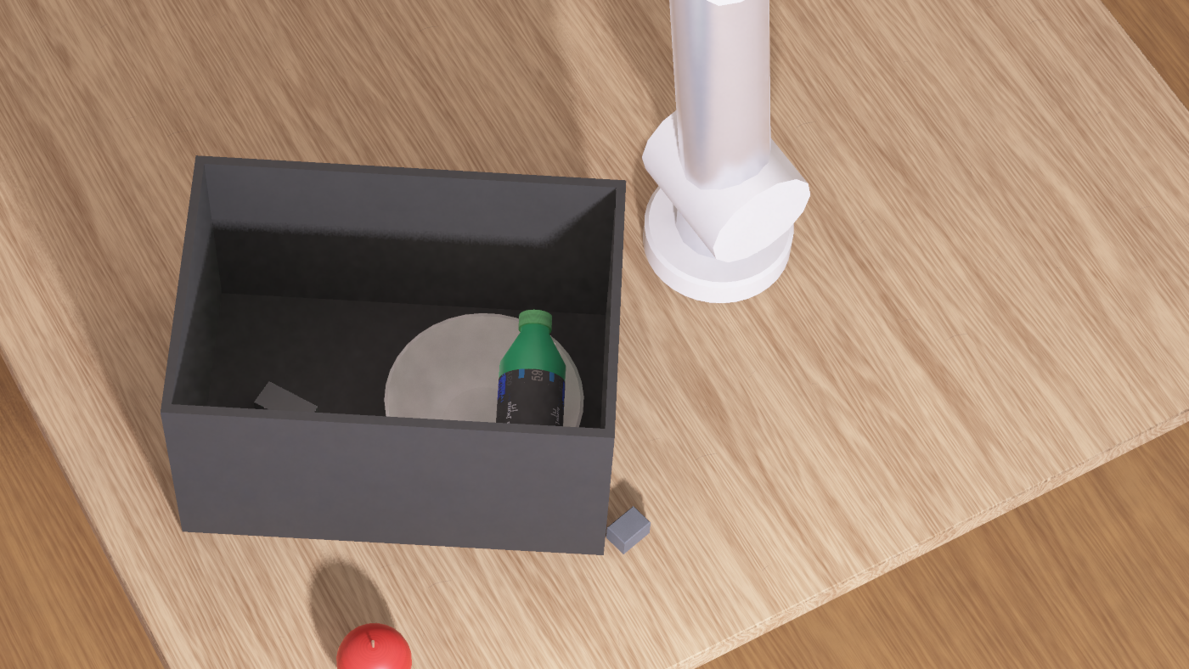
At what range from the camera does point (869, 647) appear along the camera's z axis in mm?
3260

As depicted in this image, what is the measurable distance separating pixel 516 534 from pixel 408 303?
0.915 ft

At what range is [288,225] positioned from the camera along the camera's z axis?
261.7 cm

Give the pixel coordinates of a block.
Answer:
(628, 530)

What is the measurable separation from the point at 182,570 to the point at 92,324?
0.273 m

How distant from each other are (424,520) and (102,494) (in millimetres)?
301

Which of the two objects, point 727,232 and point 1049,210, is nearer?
point 727,232

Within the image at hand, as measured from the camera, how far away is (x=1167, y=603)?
330.3 centimetres

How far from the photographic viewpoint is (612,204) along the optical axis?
2564 mm

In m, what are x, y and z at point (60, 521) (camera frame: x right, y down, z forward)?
(-0.611, 0.214, 3.301)

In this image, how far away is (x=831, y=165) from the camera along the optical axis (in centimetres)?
282.9

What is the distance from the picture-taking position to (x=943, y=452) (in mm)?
2669

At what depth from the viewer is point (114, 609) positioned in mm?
3248

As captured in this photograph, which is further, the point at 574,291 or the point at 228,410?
the point at 574,291

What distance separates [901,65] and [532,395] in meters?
0.599

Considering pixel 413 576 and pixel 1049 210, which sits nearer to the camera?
pixel 413 576

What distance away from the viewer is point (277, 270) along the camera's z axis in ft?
8.805

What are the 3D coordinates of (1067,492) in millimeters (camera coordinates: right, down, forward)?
(554, 185, 3372)
